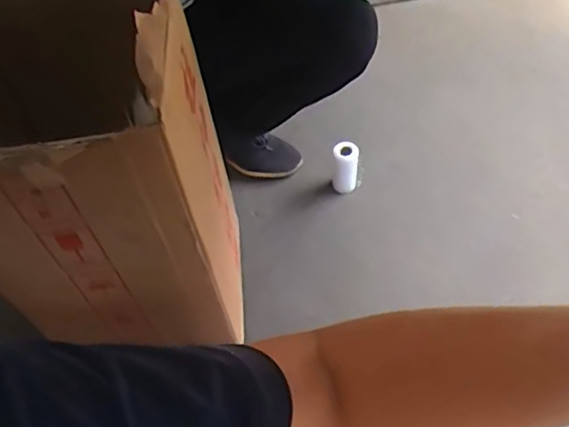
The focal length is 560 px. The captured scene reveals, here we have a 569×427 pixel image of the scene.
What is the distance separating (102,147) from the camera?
0.513 m

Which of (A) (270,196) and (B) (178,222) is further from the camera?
(A) (270,196)

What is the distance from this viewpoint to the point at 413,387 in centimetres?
26.4

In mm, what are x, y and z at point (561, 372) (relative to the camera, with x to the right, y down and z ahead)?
(118, 67, 240)

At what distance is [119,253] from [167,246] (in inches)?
2.28

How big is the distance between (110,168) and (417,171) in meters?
0.815

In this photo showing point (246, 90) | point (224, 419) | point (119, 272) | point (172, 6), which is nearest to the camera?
point (224, 419)

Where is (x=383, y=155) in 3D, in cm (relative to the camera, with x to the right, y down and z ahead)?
(21.6, -12.7, 122.9)

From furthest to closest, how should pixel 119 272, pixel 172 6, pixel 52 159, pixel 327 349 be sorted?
pixel 119 272 → pixel 172 6 → pixel 52 159 → pixel 327 349

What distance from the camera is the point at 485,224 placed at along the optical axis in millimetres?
1261

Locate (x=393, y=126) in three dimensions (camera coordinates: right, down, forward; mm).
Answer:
(238, -189, 1229)

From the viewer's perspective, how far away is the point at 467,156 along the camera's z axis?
1.231 m

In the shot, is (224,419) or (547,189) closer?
(224,419)

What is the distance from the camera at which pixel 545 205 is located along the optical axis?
1.241 metres

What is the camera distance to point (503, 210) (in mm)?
1245

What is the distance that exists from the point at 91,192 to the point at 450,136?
0.899 metres

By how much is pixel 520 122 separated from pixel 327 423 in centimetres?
117.2

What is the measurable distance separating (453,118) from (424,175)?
17.2 centimetres

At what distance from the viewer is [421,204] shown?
121.5 cm

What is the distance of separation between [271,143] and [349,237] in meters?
0.268

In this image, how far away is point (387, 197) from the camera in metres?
1.193

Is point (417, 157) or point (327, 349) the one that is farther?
point (417, 157)

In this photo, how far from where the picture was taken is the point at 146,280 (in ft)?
2.348
